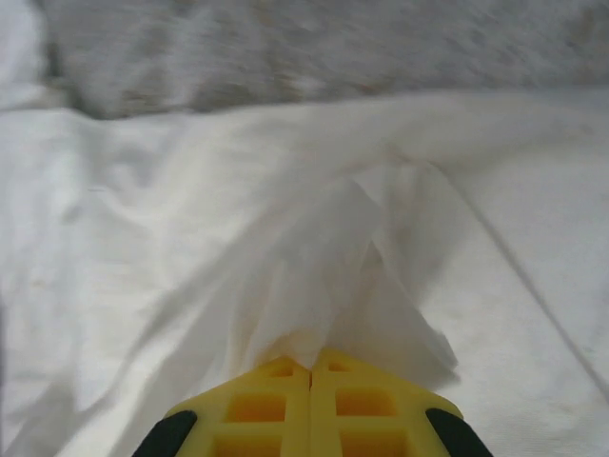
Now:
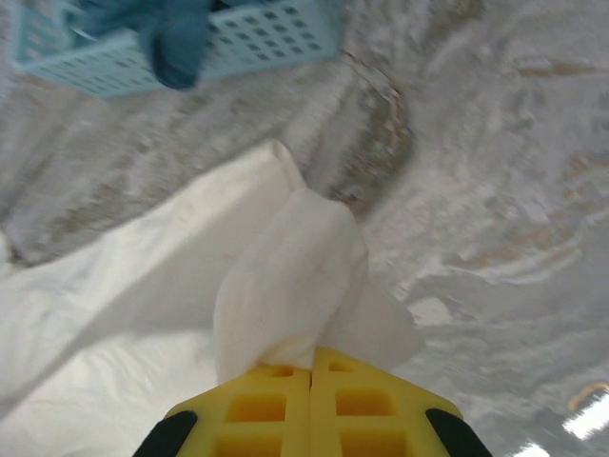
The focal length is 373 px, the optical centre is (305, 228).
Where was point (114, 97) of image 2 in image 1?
out of view
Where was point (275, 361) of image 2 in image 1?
moved
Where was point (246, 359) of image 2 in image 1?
moved
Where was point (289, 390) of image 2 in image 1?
on the gripper
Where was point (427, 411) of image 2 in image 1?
on the gripper
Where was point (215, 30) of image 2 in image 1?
out of view
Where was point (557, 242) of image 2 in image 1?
out of view
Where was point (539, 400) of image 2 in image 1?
out of view
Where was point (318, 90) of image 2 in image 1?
out of view
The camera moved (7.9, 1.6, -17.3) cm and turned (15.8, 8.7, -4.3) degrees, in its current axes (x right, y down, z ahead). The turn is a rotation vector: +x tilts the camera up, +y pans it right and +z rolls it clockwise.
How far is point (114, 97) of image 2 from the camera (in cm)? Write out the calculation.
Match in image 1: out of view, so can't triangulate
Depth ≈ 38.8 cm
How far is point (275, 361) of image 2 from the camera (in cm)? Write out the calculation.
Match in image 1: it moved, so can't triangulate
Depth ≈ 8.1 cm
